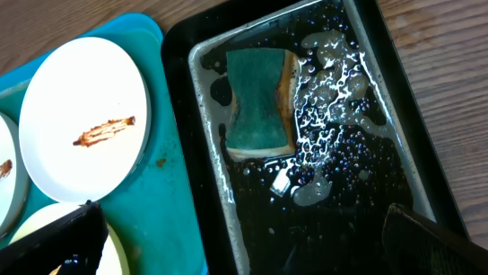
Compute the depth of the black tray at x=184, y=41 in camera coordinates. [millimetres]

About 287 mm

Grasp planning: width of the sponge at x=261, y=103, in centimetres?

About 5.5 cm

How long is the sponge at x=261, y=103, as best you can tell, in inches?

About 3.7 in

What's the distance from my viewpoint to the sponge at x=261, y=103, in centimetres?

About 24.5 cm

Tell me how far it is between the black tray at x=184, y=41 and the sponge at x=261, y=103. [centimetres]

About 10.5 cm

